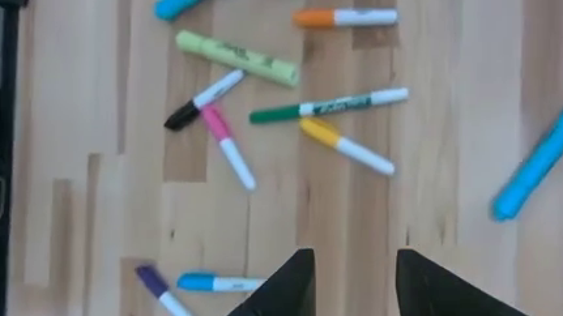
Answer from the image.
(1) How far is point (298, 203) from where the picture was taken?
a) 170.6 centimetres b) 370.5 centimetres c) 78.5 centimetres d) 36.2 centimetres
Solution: d
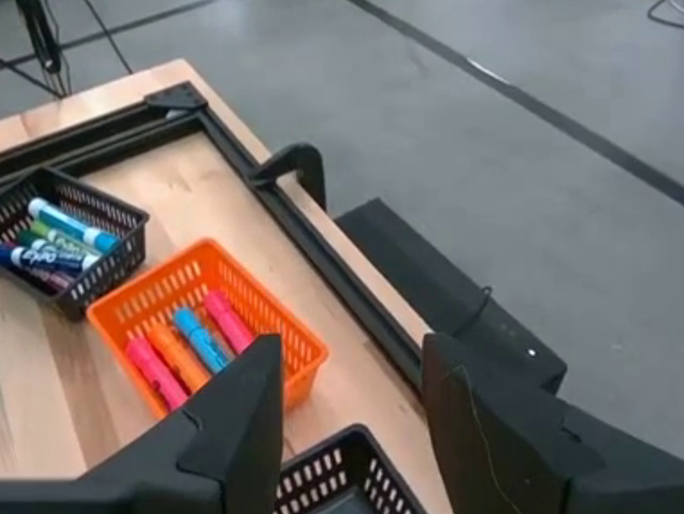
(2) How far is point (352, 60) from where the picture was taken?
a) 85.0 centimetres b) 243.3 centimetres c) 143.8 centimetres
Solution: b
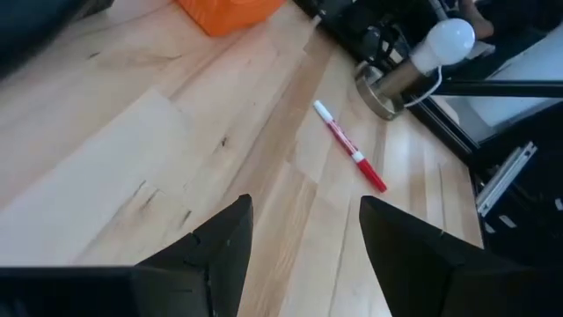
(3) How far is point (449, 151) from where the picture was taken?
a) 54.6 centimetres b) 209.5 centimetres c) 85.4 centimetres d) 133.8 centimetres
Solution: a
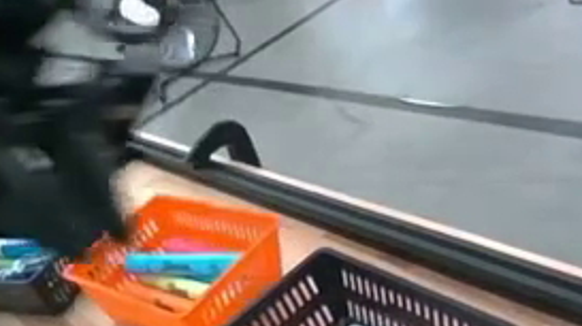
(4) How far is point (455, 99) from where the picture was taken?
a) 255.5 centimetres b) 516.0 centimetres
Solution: a
